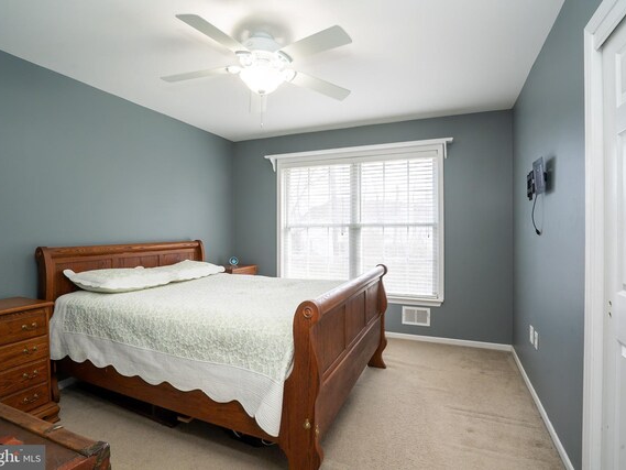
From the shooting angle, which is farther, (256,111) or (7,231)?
(256,111)

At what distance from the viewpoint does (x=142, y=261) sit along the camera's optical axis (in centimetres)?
326

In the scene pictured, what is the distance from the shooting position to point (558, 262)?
1849 mm

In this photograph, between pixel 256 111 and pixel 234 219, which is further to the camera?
pixel 234 219

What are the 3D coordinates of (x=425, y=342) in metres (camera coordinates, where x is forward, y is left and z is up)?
(3.63, -1.32, -1.26)

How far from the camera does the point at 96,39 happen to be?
2.20m

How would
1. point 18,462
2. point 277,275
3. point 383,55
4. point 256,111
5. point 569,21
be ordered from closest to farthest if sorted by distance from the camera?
point 18,462, point 569,21, point 383,55, point 256,111, point 277,275

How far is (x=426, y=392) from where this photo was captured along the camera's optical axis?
252 centimetres

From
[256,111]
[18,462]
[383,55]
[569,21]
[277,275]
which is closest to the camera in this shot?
[18,462]

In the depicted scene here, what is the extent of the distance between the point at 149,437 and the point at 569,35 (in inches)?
135

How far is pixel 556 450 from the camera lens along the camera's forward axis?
5.90 ft

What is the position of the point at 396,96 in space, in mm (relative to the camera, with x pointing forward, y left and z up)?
(3078, -831, 1372)

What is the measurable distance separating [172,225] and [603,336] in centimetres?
382

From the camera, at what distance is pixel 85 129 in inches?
113

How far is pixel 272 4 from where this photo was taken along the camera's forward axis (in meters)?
1.80

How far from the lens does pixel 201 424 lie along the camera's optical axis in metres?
2.15

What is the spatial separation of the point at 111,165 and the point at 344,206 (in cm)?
258

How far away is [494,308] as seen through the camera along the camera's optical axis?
11.1 ft

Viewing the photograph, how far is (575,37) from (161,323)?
9.19ft

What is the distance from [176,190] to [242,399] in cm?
284

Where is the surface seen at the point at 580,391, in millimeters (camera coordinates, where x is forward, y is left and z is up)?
(1504, -1316, -768)

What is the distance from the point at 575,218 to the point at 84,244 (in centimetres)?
363

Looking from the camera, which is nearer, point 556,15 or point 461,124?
point 556,15
